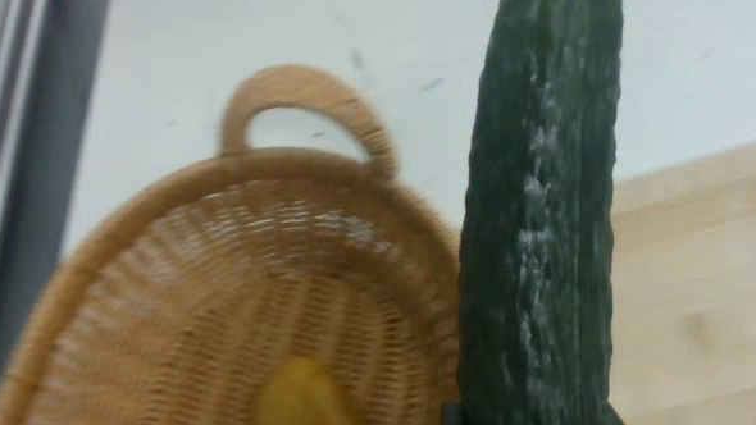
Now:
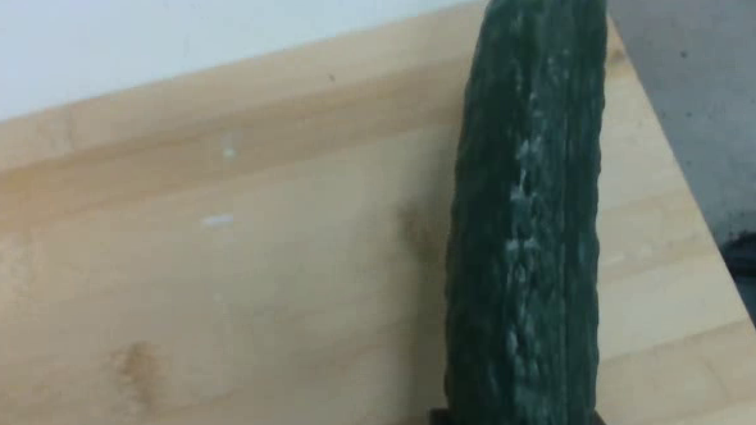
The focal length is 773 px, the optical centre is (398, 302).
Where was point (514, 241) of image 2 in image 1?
moved
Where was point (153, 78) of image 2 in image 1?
[675, 161]
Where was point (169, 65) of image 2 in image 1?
[684, 153]
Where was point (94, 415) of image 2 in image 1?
[674, 347]
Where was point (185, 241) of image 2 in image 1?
[712, 253]
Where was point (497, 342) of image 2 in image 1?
moved
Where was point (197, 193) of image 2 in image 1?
[716, 226]
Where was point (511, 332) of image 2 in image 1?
moved
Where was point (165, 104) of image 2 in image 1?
[688, 176]
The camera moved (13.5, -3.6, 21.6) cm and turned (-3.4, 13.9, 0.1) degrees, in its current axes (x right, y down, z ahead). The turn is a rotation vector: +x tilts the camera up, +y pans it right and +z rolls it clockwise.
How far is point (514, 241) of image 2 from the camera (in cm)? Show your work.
In image 1: it moved, so can't triangulate
Estimated depth ~ 15.7 cm
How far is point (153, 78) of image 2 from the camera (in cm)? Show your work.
In image 1: (675, 161)
Lens distortion: small
Corrected for the turn = (675, 161) rotated by (3.4, -13.9, -0.1) degrees = (478, 122)
Shift in x = 478 - 153 = 325 px
Pixels from centre = 478 - 398 = 80 px
Depth = (focal length * move right - pixels from centre * move ahead) / shift = (773 * 13.5 - 80 * 21.6) / 325 = (10435.5 - 1728) / 325 = 8707.5 / 325 = 26.8 cm
